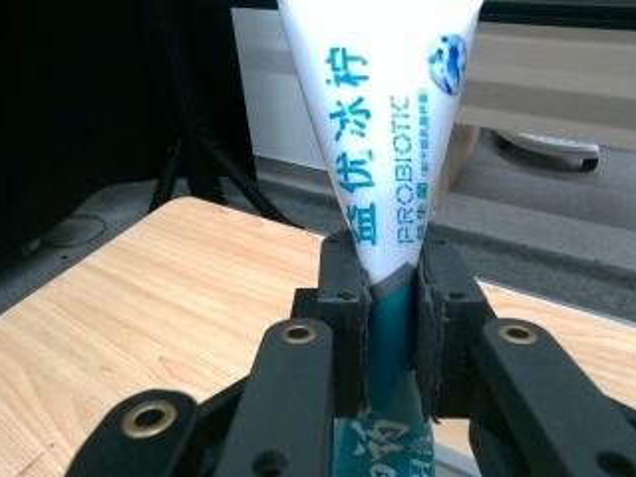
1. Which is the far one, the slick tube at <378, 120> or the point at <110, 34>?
the point at <110, 34>
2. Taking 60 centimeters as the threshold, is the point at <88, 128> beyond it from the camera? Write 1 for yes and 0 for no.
1
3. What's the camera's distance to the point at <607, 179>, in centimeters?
147.9 centimeters
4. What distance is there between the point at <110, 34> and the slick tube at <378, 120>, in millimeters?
1535 millimeters
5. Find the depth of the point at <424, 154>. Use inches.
3.2 inches
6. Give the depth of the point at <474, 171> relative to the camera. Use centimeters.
159.5 centimeters
